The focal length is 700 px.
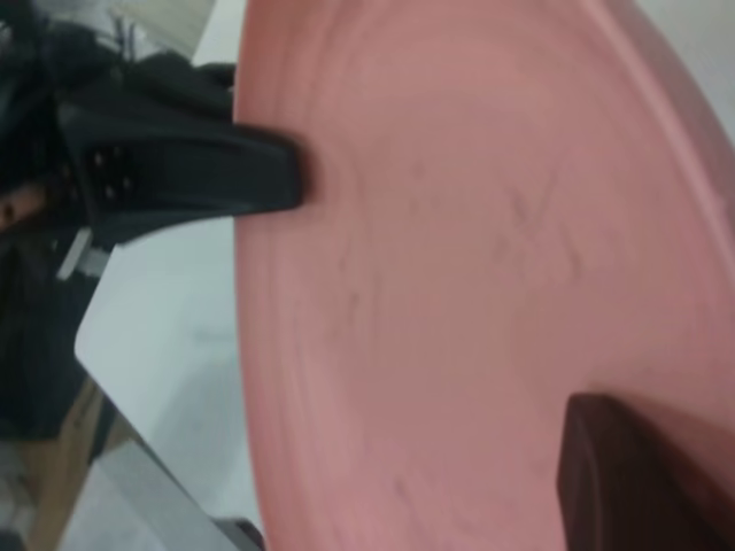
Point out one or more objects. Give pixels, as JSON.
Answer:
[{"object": "plate", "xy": [459, 288]}]

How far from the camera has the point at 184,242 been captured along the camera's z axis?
0.739m

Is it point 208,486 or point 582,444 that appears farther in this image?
point 208,486

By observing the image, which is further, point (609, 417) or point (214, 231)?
point (214, 231)

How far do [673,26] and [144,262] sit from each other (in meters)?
0.603

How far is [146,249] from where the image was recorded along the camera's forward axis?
80.6cm

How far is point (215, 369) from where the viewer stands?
0.614 m

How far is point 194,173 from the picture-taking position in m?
0.239

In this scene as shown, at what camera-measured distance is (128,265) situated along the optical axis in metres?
0.832

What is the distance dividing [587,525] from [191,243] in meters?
0.660

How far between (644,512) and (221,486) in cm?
50.0

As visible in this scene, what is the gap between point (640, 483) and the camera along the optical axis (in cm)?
9.7

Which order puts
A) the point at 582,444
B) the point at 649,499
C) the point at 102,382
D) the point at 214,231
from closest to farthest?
the point at 649,499 < the point at 582,444 < the point at 214,231 < the point at 102,382

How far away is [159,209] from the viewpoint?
24.9 cm

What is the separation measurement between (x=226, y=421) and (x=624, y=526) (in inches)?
20.26

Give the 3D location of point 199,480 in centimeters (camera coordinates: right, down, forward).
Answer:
(-13.3, 16.3, 57.5)

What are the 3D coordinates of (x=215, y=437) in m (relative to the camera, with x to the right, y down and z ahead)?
(-0.121, 0.130, 0.579)

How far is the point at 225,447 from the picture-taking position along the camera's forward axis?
1.849 feet
